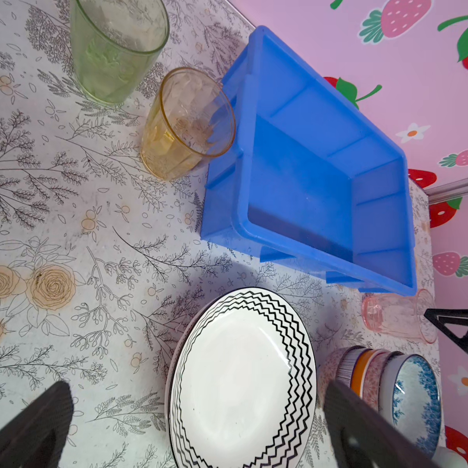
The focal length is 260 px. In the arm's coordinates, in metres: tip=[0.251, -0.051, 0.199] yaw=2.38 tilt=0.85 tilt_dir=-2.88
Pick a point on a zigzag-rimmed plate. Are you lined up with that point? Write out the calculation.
Zigzag-rimmed plate: pixel (240, 403)
Spot straight below the gripper: (96, 343)
Gap right in the image ≈ 0.166 m
Gap up in the image ≈ -0.073 m
Image right, in the arm's axes = (cos(yaw), sin(yaw)) = (cos(2.38), sin(2.38)) = (-0.724, 0.690)
Image up, in the arm's axes = (-sin(yaw), cos(yaw)) = (-0.690, -0.724)
Move = gap right × image right + gap up × image up = 0.166 × (-0.724, 0.690) + (-0.073) × (-0.690, -0.724) = (-0.070, 0.167) m
Goal = tip + move = (0.251, -0.051) + (-0.070, 0.167) = (0.181, 0.116) m
Length of the move = √((-0.070)² + 0.167²) = 0.181 m
Lined up (within 0.02 m)? 0.181 ≥ 0.02, so no
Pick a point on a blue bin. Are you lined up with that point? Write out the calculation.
Blue bin: pixel (308, 200)
Spot straight below the gripper: (96, 343)
Gap right in the image ≈ 0.329 m
Gap up in the image ≈ 0.202 m
Image right, in the arm's axes = (cos(yaw), sin(yaw)) = (cos(2.38), sin(2.38)) = (-0.724, 0.690)
Image up, in the arm's axes = (-sin(yaw), cos(yaw)) = (-0.690, -0.724)
Move = gap right × image right + gap up × image up = 0.329 × (-0.724, 0.690) + 0.202 × (-0.690, -0.724) = (-0.378, 0.081) m
Goal = tip + move = (0.251, -0.051) + (-0.378, 0.081) = (-0.127, 0.030) m
Length of the move = √((-0.378)² + 0.081²) = 0.387 m
Lined up (within 0.02 m)? 0.387 ≥ 0.02, so no
